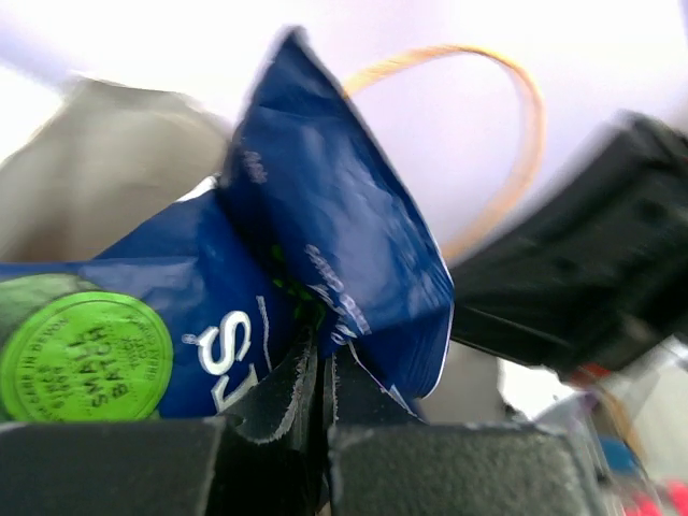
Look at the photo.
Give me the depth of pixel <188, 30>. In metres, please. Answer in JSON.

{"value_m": 0.437}

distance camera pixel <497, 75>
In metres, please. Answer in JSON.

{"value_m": 0.472}

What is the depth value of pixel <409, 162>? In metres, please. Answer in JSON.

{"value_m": 0.563}

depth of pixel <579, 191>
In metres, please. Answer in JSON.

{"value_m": 0.163}

